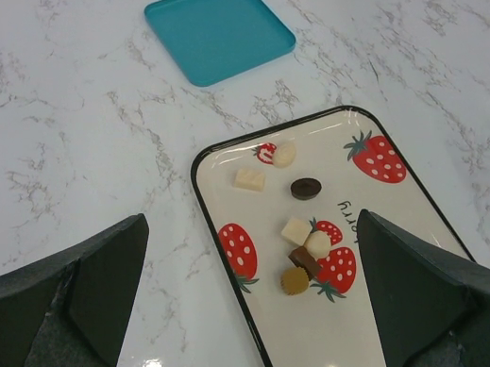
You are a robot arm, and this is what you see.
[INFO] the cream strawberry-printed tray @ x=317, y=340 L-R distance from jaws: 2.6 inches to the right.
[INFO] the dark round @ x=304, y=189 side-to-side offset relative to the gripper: 2.4 inches to the right.
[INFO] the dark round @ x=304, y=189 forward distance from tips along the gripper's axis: 7.4 inches.
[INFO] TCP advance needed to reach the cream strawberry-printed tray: 1.2 inches.
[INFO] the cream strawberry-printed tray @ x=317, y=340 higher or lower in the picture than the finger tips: Lower.
